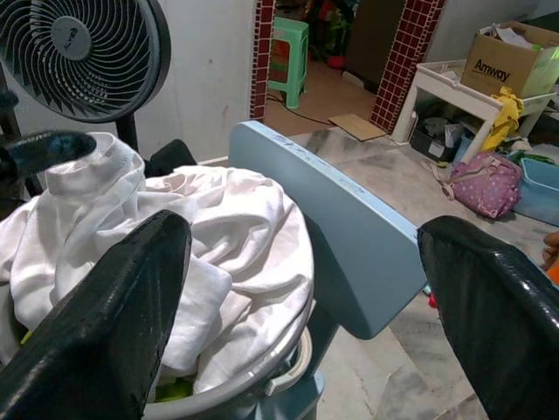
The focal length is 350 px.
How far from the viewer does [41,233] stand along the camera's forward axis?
0.318 metres

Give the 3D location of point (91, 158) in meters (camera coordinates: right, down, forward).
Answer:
(-0.172, -0.044, 0.324)

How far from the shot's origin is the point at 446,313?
91 millimetres

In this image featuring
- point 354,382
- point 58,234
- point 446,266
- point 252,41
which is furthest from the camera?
point 252,41

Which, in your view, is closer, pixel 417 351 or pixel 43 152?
pixel 43 152

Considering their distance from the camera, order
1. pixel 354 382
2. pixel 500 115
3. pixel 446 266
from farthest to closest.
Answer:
pixel 500 115
pixel 354 382
pixel 446 266

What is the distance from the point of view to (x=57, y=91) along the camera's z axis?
1.964 feet

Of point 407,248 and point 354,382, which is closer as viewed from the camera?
point 407,248

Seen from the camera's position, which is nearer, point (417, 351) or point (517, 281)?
point (517, 281)

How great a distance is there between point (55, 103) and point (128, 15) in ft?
0.637

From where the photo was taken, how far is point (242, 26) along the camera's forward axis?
1208 millimetres

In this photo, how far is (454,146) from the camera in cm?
172.9

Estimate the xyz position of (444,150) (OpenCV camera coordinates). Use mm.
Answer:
(814, -277, 1733)

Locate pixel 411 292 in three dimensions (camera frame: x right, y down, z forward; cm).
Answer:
(14.3, 9.2, 37.9)

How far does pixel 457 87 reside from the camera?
1571mm

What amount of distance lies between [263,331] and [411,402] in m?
0.756

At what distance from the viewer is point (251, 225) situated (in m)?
0.370

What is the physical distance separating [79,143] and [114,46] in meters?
0.363

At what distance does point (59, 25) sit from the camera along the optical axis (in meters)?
0.567

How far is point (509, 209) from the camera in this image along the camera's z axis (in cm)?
152.2

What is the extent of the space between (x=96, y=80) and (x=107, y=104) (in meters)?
0.041

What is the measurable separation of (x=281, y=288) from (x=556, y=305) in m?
0.304

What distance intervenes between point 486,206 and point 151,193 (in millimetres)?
1453
